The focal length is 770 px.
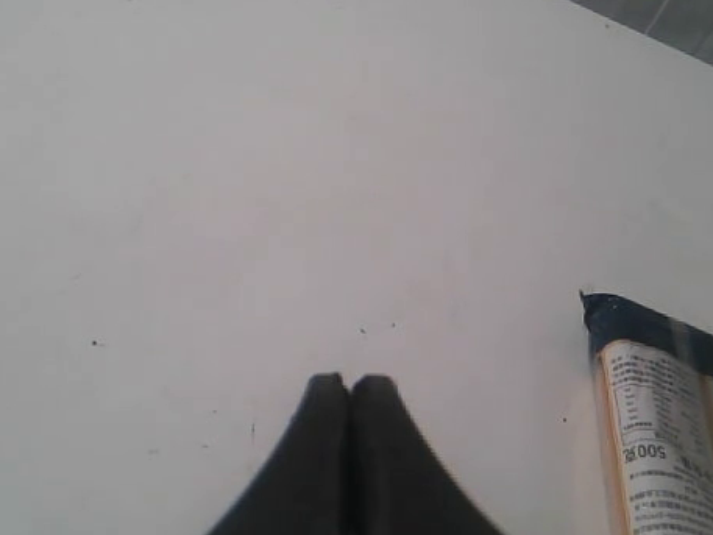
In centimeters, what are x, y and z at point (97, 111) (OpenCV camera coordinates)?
(-12.3, -7.4, 36.1)

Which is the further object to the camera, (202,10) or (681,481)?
(202,10)

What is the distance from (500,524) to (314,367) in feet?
0.285

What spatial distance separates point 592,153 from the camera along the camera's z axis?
48.3cm

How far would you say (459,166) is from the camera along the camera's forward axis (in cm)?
42.6

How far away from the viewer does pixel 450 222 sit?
389mm

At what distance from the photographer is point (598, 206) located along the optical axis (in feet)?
1.452

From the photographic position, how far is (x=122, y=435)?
25.5 centimetres

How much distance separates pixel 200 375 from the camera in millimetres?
279

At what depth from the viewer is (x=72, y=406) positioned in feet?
0.840

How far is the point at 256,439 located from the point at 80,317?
3.09 inches

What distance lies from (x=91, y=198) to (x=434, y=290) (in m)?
0.155

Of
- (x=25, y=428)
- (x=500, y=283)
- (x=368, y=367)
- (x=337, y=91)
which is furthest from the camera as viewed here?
(x=337, y=91)

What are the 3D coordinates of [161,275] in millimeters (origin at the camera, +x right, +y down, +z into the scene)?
(-78, 3, 305)

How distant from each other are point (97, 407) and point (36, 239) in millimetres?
80

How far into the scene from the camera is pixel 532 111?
0.498 m

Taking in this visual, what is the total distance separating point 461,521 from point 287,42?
419 millimetres

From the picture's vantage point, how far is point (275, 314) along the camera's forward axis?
31.0 cm

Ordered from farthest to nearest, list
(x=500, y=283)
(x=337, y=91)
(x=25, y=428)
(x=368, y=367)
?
1. (x=337, y=91)
2. (x=500, y=283)
3. (x=368, y=367)
4. (x=25, y=428)

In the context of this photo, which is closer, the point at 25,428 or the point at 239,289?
the point at 25,428

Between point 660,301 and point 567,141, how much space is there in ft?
0.429

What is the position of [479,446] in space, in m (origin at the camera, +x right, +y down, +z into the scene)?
(0.047, 0.068, 0.298)
